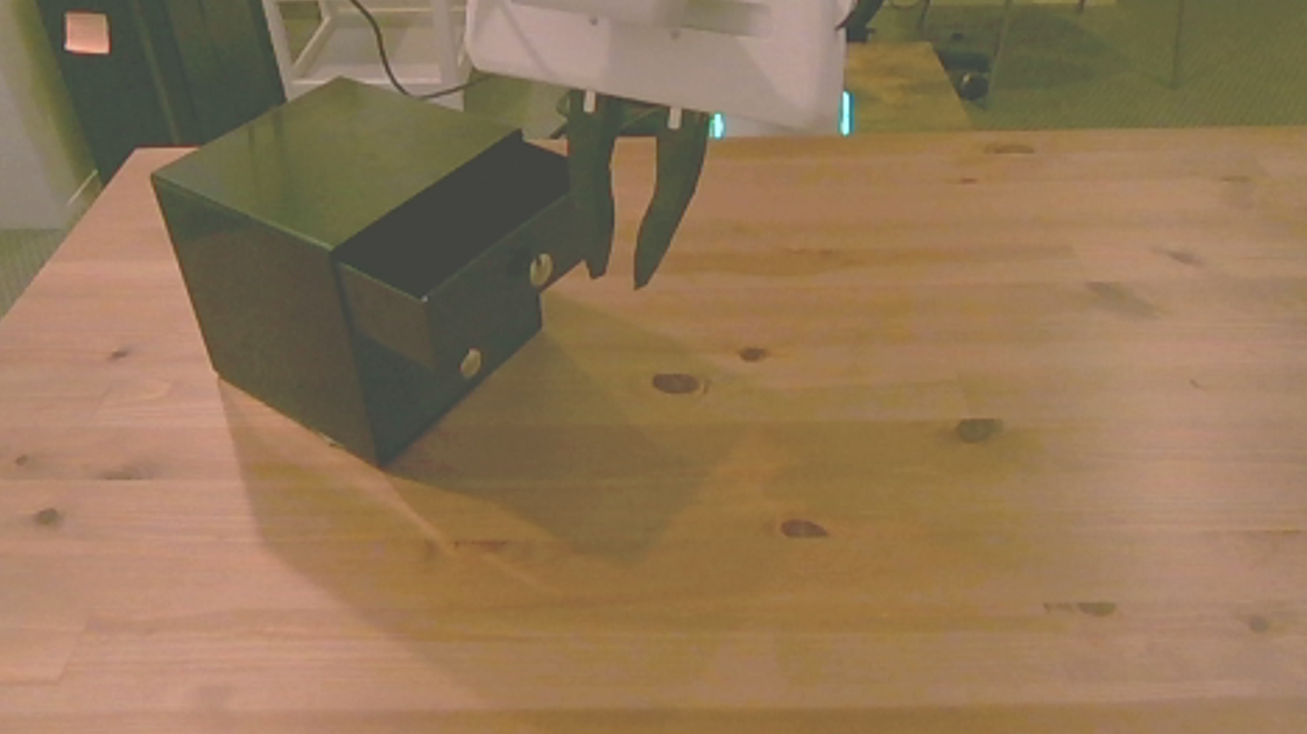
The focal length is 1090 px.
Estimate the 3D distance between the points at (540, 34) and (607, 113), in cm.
5.2
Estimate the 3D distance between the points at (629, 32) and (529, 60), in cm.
6.0
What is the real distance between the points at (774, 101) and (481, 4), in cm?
16.7
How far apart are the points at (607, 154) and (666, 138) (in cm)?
4.1
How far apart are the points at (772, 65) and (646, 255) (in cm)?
12.0
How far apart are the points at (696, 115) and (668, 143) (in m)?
0.021
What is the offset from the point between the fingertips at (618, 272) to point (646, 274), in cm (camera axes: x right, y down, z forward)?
1.4, 0.1, -2.0
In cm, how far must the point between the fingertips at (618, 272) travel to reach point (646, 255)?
2.8
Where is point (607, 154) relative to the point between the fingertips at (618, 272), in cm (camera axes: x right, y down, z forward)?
-0.6, -6.2, -1.0
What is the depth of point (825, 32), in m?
0.493
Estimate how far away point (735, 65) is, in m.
0.513
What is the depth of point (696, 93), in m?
0.525
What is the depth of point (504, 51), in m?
0.570
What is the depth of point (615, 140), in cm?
57.7
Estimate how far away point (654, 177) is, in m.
0.550
